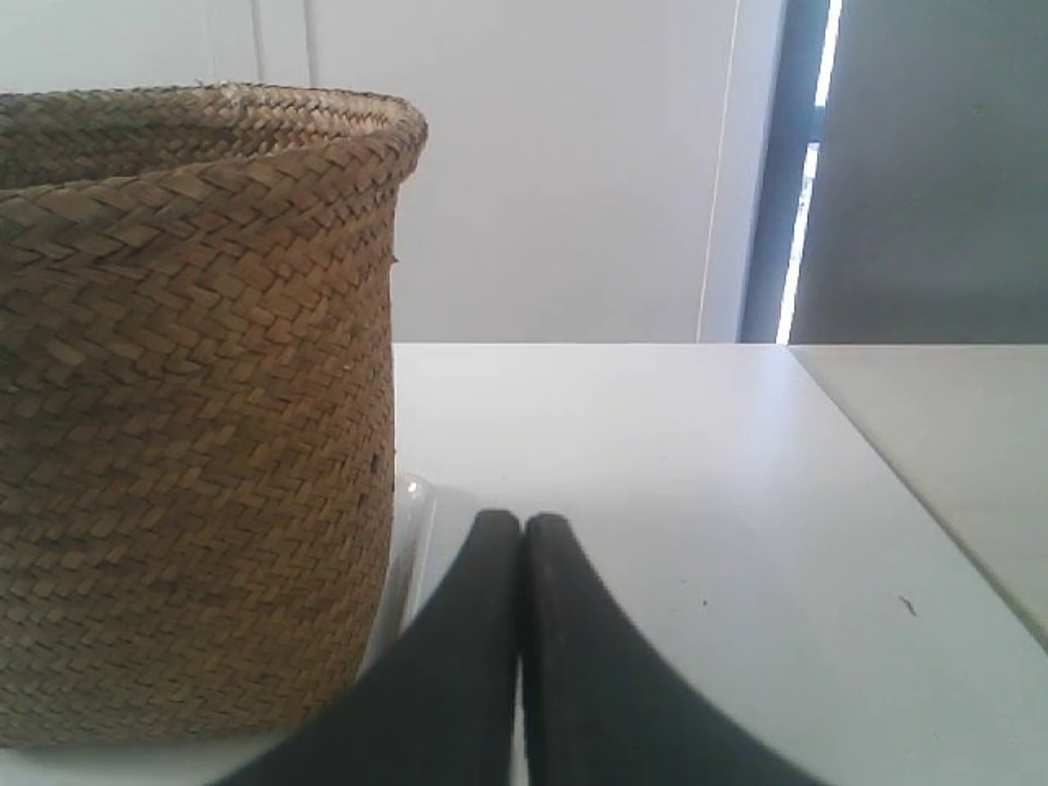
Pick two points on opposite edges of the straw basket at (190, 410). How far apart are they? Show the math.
True size ≈ 29.8 cm
Opposite edges: (213, 85), (213, 736)
Size in the image = 736 − 85 = 651 px
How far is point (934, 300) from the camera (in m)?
0.92
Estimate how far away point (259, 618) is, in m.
0.29
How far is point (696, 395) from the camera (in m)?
0.64
